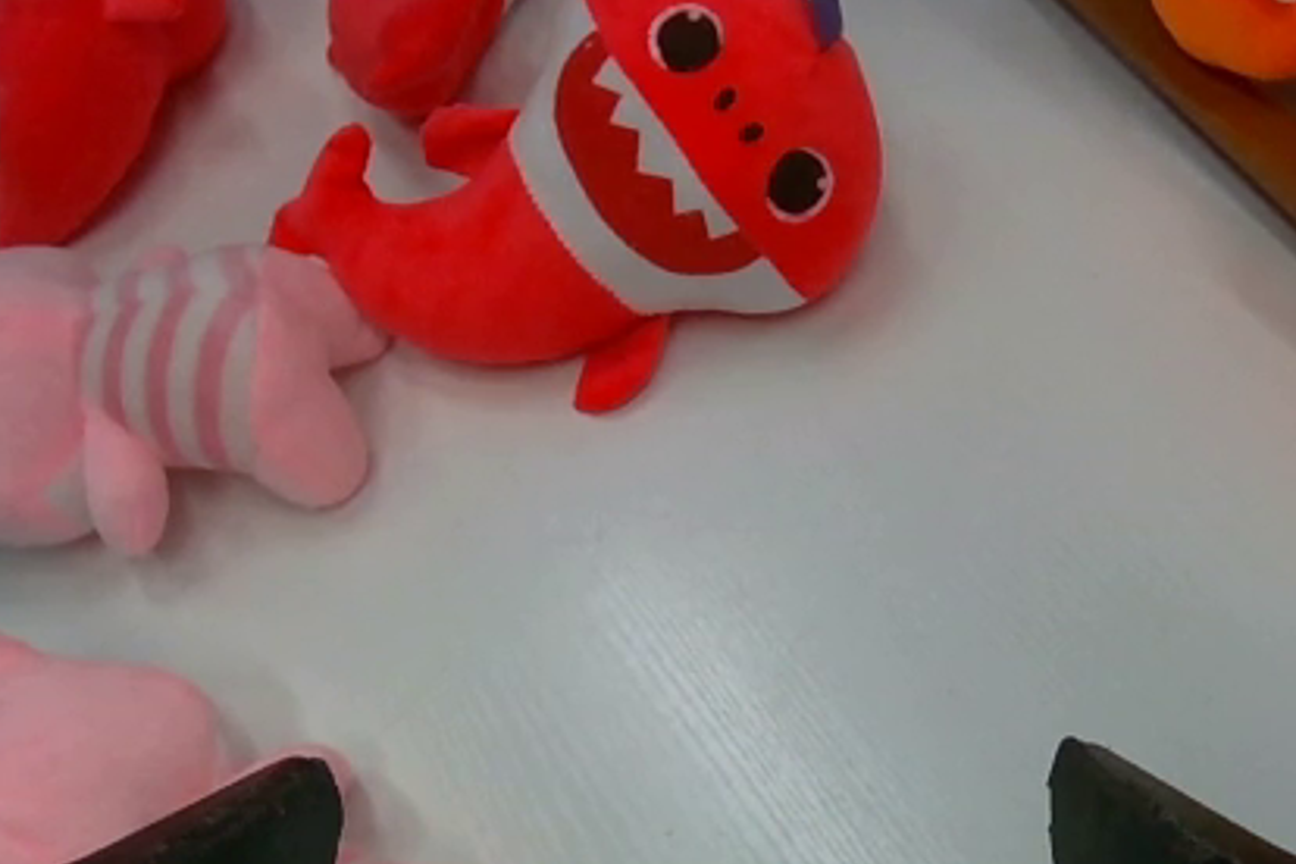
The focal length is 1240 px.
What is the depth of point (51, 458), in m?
0.418
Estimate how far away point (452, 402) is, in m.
0.464
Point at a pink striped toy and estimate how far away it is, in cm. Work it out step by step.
Pixel: (26, 392)
Edges: (89, 264), (89, 533)
Span in the image = 533 - 264 = 269 px
Real span ~ 9.5 cm
Distance = focal length * real span / span in the image = 1240 * 9.5 / 269 = 43.8 cm
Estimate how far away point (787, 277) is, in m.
0.420
